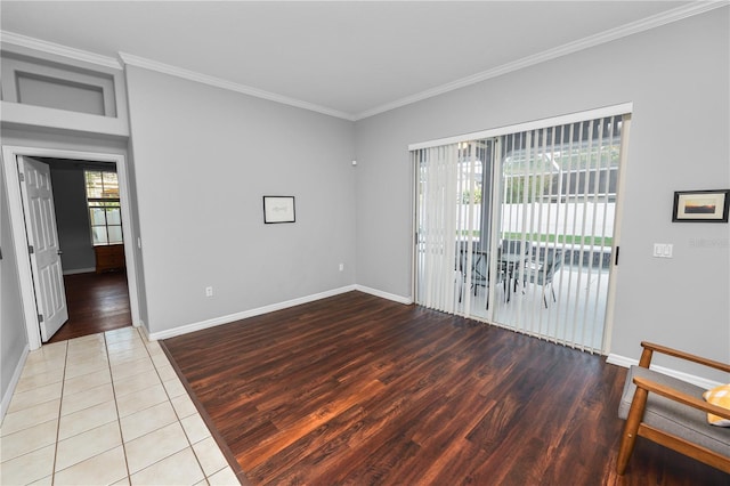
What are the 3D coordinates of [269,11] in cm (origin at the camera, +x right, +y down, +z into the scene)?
(-78, -189, 248)

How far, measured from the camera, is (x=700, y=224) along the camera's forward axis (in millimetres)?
2475

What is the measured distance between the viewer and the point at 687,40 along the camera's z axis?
2459mm

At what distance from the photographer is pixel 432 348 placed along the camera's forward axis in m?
3.30

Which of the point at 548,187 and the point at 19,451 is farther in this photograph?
the point at 548,187

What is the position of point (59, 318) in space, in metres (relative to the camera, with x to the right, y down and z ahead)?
(-3.96, 0.98, 3.94)

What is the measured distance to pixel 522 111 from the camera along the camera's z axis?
335 centimetres

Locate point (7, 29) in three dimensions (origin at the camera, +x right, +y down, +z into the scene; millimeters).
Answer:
(-3144, -1881, 2668)

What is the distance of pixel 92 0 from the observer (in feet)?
7.57

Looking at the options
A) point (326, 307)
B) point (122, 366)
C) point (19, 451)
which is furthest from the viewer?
point (326, 307)

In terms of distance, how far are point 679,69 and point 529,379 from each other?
2.88 meters

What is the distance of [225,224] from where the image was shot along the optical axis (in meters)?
3.97

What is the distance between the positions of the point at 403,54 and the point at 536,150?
1.75m

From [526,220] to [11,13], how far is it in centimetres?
501

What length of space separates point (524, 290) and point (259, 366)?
3.04 metres

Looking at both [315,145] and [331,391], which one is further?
[315,145]

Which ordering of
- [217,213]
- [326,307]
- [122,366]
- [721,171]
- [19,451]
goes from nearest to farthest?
1. [19,451]
2. [721,171]
3. [122,366]
4. [217,213]
5. [326,307]

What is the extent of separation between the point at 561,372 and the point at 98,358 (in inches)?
181

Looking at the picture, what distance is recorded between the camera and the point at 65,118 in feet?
10.0

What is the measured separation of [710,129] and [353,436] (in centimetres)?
359

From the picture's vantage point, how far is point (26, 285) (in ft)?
10.7

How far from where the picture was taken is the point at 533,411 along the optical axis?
230cm

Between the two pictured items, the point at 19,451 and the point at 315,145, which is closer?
the point at 19,451
